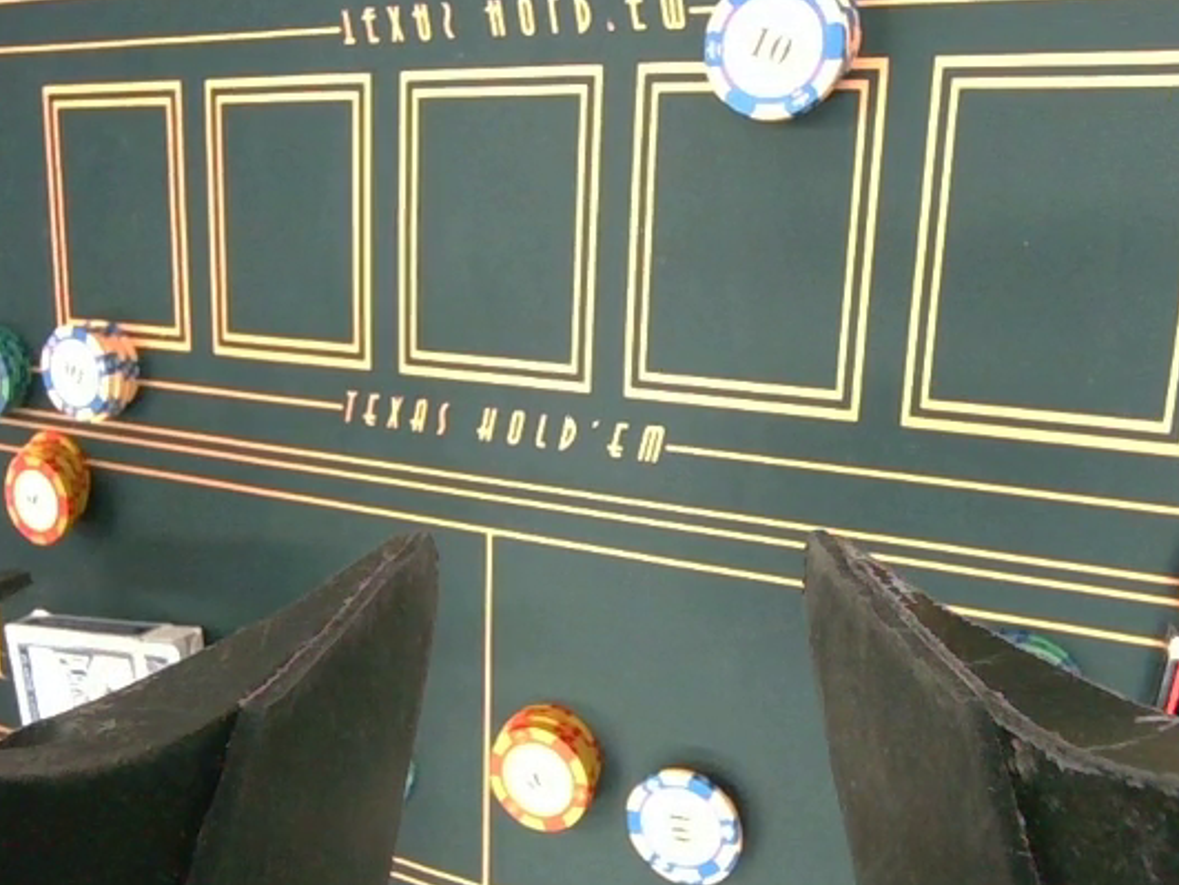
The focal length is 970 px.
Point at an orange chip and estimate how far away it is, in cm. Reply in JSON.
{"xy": [548, 764], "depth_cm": 34.5}
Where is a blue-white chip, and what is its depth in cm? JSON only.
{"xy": [688, 828], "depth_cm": 33.2}
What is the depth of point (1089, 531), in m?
0.279
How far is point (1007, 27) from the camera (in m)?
0.266
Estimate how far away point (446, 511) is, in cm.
36.4
